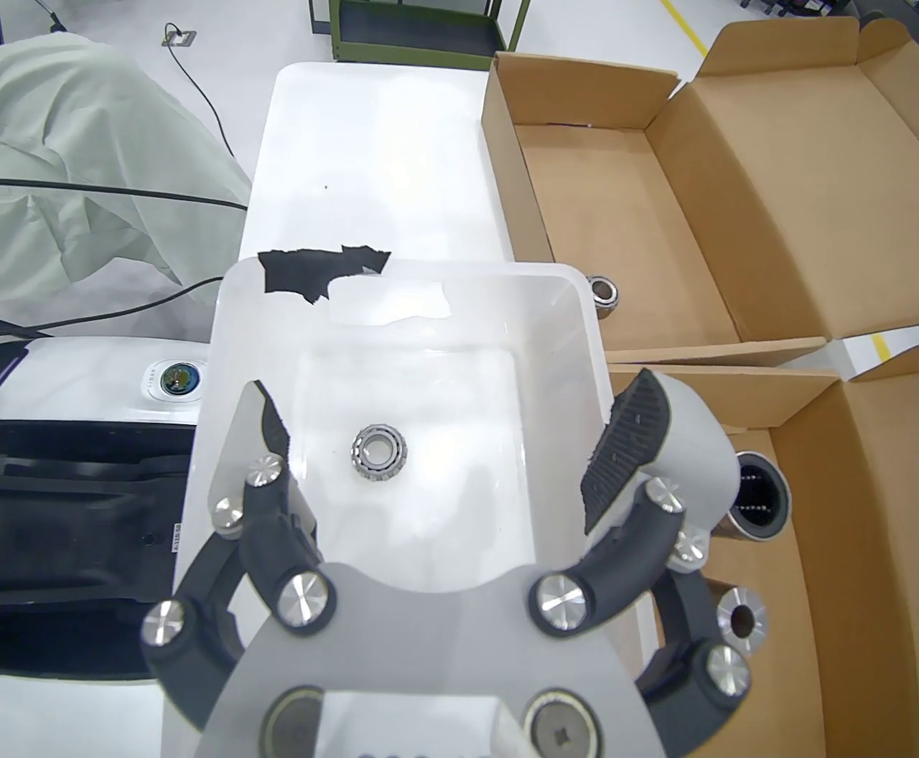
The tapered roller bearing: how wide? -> 37 mm
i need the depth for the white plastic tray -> 184 mm
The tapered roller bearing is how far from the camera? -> 233 mm
